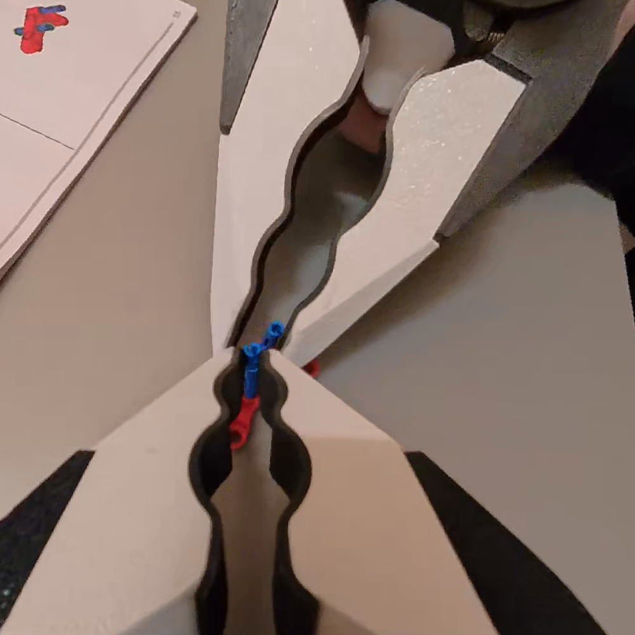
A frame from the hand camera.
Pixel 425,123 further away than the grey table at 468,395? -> no
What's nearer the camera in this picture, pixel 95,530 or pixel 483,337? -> pixel 95,530
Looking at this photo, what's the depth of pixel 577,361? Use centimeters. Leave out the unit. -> 22.3
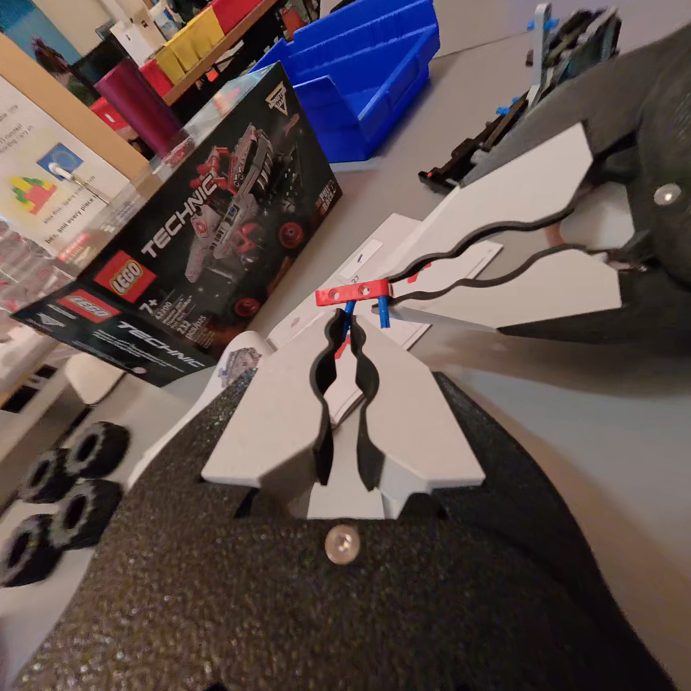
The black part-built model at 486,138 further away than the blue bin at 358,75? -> no
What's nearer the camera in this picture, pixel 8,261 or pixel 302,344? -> pixel 302,344
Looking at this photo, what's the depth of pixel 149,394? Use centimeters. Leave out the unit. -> 33.9
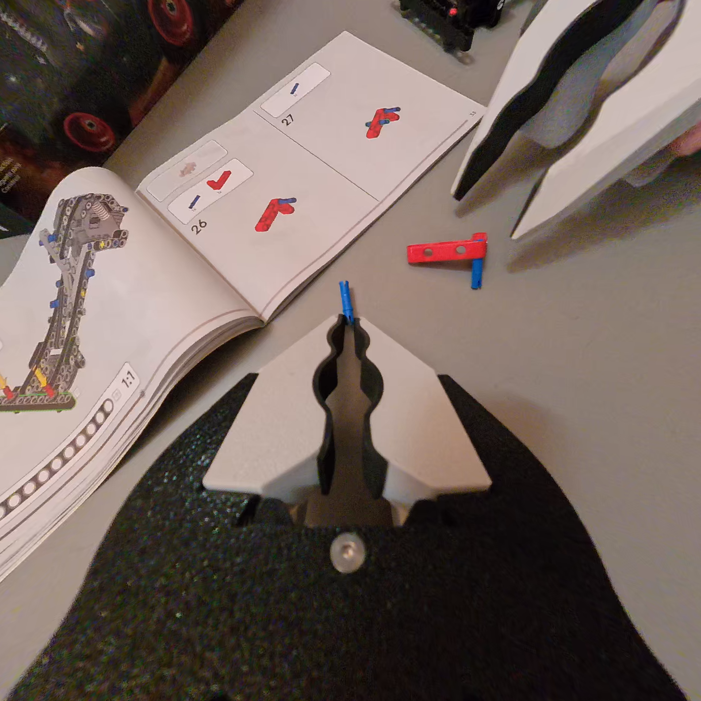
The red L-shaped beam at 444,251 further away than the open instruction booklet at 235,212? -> no
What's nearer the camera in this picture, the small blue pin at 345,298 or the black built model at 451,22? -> small blue pin
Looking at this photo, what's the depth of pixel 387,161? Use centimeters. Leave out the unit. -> 18.3
